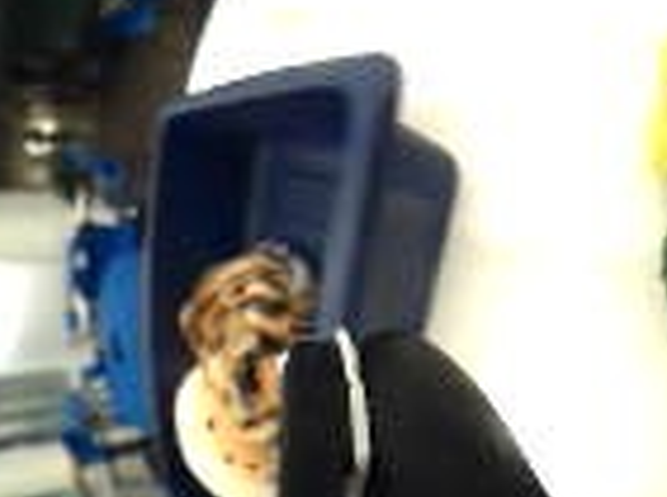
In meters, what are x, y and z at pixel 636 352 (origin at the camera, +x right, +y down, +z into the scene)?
(0.146, 0.051, 0.140)

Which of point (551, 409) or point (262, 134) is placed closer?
point (551, 409)

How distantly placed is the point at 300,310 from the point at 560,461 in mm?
191

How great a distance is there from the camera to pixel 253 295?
0.25 m

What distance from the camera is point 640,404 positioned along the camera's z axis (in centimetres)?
13.5

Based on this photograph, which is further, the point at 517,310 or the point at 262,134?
the point at 262,134

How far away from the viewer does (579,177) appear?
0.537 feet

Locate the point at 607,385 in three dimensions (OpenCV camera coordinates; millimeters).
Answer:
(138, 70, 149)

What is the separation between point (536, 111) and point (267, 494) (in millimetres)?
314

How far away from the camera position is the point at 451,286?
215mm

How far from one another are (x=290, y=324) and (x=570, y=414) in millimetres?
181

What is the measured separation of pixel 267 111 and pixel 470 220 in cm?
14.9

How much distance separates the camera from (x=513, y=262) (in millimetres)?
188

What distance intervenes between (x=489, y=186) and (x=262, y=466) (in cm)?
24.1

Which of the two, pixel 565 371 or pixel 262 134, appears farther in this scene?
pixel 262 134

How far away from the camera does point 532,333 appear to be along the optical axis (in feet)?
0.59

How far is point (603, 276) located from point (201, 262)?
32.3 cm

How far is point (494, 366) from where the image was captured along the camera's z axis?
0.19m

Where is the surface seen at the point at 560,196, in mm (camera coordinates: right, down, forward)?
(118, -28, 170)

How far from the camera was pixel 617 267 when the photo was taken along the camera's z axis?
150 millimetres

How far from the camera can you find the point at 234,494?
24.4cm
